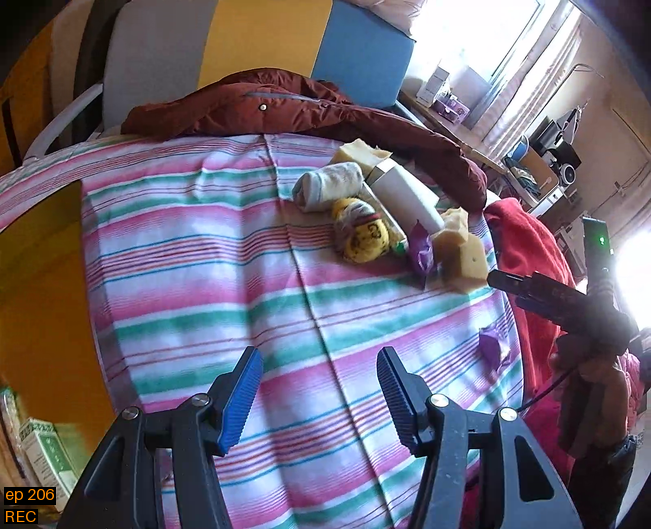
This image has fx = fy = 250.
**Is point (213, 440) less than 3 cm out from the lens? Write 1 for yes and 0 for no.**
0

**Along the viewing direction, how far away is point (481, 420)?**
From the lens, point (481, 420) is about 6.6 cm away.

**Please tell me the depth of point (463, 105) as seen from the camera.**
Point (463, 105) has a depth from the camera of 95.9 cm.

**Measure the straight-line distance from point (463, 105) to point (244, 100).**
Between point (463, 105) and point (244, 100), the distance is 136.3 cm.

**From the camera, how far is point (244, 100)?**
Point (244, 100) has a depth from the camera of 26.8 cm.

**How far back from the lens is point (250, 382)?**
The photo places point (250, 382) at a depth of 9.9 cm.

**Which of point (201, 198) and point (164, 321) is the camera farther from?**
Between point (201, 198) and point (164, 321), the more distant from the lens is point (201, 198).

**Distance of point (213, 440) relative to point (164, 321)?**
The real-world distance between point (164, 321) and point (213, 440) is approximately 14.5 cm.

